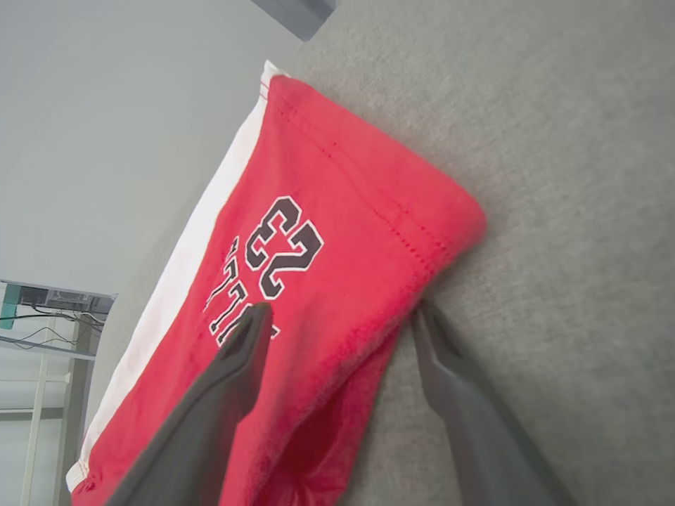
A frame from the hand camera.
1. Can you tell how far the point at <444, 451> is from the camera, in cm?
approx. 9 centimetres
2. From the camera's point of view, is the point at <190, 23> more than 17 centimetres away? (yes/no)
yes
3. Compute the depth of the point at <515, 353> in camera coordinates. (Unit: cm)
approx. 9 centimetres
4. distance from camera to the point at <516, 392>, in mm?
approx. 84 millimetres
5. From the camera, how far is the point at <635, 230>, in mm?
approx. 75 millimetres
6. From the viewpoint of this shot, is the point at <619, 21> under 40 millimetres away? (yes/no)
no
